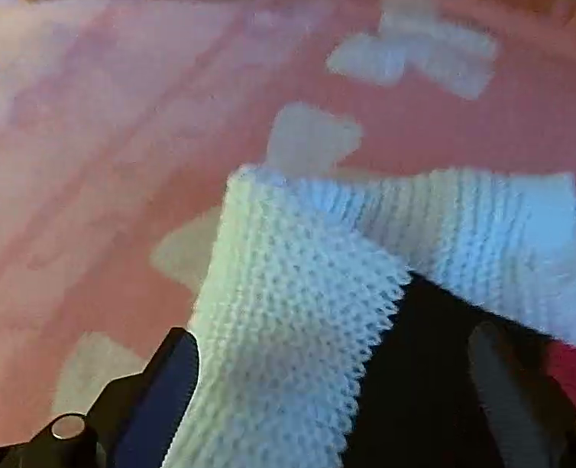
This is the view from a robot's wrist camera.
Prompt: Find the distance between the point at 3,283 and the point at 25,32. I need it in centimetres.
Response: Approx. 16.5 cm.

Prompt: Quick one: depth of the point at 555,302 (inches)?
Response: Approx. 6.1 in.

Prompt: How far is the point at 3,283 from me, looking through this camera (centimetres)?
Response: Approx. 17.5 cm.

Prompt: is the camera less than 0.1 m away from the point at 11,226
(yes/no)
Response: No.

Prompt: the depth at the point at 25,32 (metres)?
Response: Approx. 0.242 m.

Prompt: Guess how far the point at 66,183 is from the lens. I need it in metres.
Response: Approx. 0.202 m.

